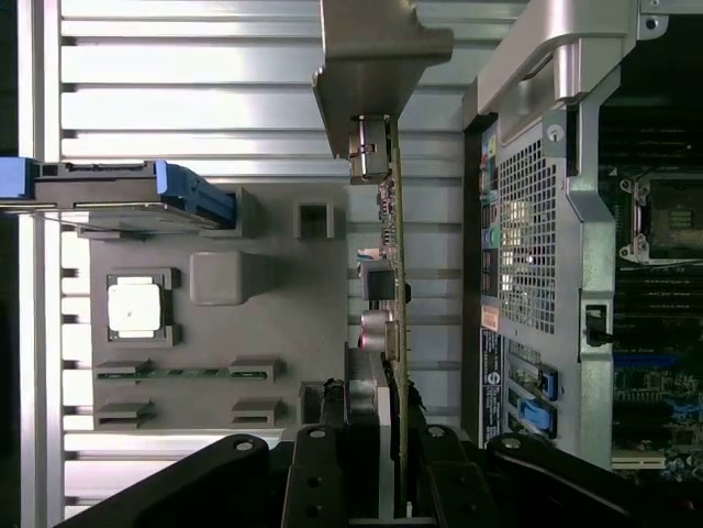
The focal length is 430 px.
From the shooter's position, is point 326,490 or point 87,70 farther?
point 87,70

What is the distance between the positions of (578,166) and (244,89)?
27.6 centimetres

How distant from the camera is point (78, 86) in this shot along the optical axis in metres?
0.372

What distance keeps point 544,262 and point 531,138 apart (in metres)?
0.077

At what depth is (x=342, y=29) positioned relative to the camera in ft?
0.295

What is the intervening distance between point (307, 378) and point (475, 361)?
0.141 metres

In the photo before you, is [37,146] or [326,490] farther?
[37,146]

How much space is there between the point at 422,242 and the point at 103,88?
0.307m

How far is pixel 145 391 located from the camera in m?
0.363

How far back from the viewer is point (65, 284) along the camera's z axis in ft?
1.219

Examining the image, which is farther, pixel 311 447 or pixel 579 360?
pixel 579 360

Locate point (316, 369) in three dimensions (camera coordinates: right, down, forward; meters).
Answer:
(-0.029, 0.085, 0.367)

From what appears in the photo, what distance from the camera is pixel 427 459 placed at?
9.5 centimetres

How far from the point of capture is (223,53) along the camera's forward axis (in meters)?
0.370

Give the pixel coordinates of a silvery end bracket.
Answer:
[379, 50]

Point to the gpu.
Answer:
(392, 275)

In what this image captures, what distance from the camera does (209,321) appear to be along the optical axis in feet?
1.199

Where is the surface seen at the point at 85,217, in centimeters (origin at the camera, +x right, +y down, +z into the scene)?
(-15.6, -3.1, 25.3)

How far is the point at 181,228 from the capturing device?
0.314m

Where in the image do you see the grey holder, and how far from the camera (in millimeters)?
(220, 330), 366 millimeters
